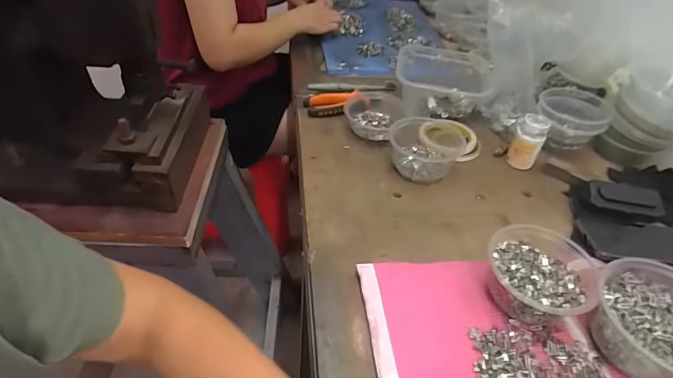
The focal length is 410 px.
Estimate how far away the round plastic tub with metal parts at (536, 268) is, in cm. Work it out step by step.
Endpoints: (487, 276), (600, 276)
Real size ≈ 12.9 cm
Size in pixels = 600 − 487 = 113 px
Depth = focal length × real size ÷ size in pixels = 410 × 12.9 ÷ 113 = 46.8 cm
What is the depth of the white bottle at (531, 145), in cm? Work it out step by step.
Endpoints: (537, 113), (516, 169)
Real size ≈ 9.6 cm
Size in pixels = √((537 − 516)² + (169 − 113)²) = 60 px
Depth = focal length × real size ÷ size in pixels = 410 × 9.6 ÷ 60 = 65.6 cm
